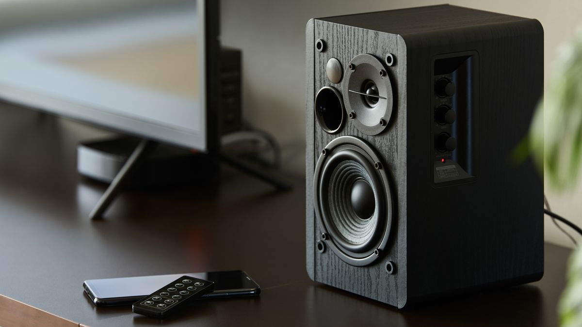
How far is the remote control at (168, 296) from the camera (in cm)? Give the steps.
Edge pixels: (141, 315), (204, 279)
Real size across the line of sight ≈ 6.2 cm
Size in the image = sqrt((204 - 141)^2 + (315 - 279)^2) = 73 px
Focal length ≈ 1850 px
Distance from the camera = focal length * real size / size in the image = 1850 * 6.2 / 73 = 157.1 cm
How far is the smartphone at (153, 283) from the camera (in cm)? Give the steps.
Edge pixels: (85, 293), (256, 282)
Real size across the line of sight ≈ 14.8 cm
Size in the image = sqrt((256 - 85)^2 + (293 - 282)^2) = 171 px
Distance from the camera = focal length * real size / size in the image = 1850 * 14.8 / 171 = 160.1 cm
